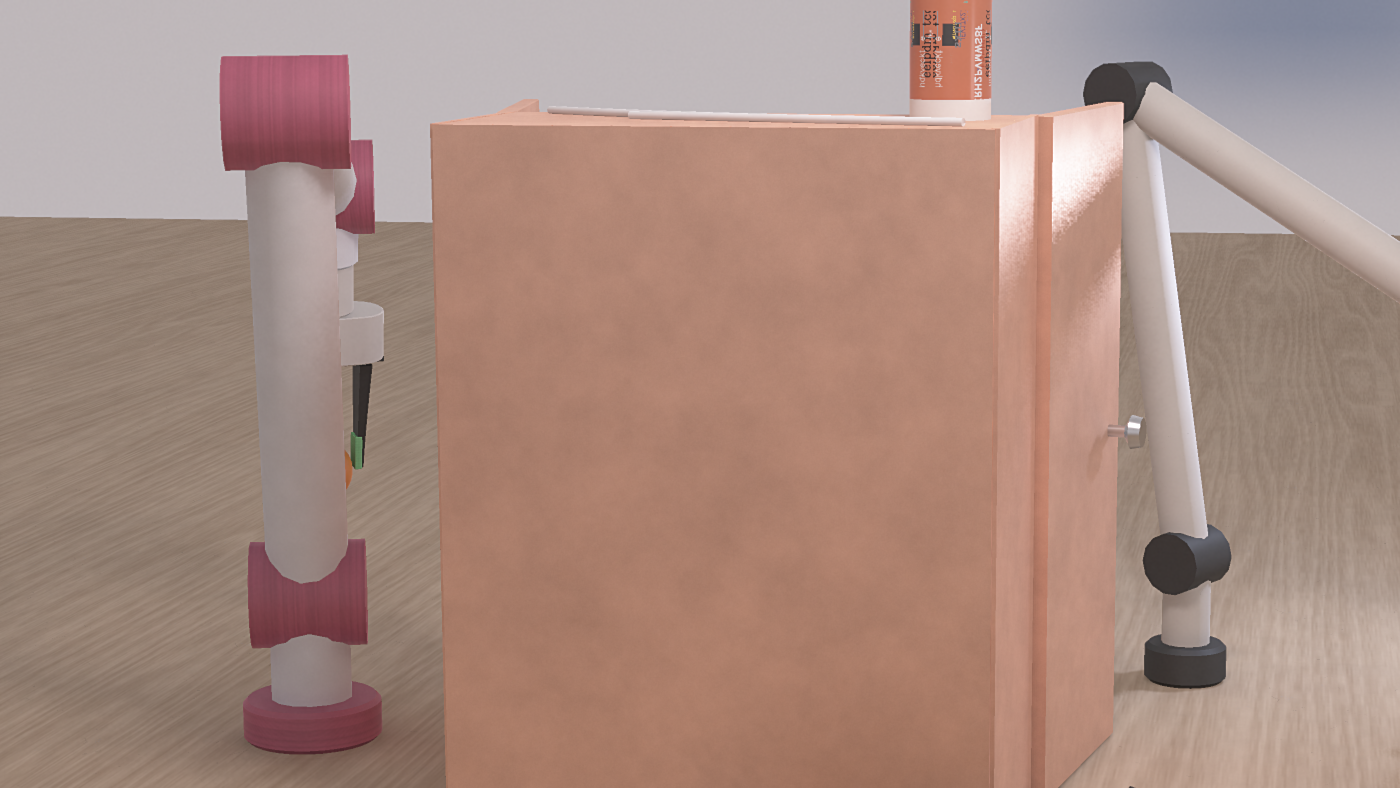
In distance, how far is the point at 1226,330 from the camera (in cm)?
468.5

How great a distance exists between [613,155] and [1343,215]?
0.697 metres

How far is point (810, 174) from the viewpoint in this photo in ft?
6.043

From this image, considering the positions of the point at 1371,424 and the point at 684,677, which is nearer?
the point at 684,677

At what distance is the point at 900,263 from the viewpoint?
72.21 inches

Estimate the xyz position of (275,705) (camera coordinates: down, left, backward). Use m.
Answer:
(0.259, 0.353, -2.212)

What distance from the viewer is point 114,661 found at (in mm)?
2495

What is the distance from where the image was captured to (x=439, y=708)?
2.327 metres

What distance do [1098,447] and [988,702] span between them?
34.0cm

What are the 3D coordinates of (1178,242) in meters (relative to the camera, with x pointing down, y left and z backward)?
(-0.352, -1.111, -6.174)

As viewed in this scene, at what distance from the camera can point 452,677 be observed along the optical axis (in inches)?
77.80

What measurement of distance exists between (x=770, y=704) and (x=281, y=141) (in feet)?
1.843

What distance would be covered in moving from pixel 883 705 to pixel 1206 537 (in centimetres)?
58.9

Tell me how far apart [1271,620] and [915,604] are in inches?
33.61

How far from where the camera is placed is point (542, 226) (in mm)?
1902

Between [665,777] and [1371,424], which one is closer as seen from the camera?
[665,777]

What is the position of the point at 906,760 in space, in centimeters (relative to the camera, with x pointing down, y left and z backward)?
(26.0, -14.7, -188.9)

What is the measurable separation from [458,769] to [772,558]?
29.9 centimetres

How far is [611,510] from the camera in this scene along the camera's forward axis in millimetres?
1921

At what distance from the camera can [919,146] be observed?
1818 millimetres
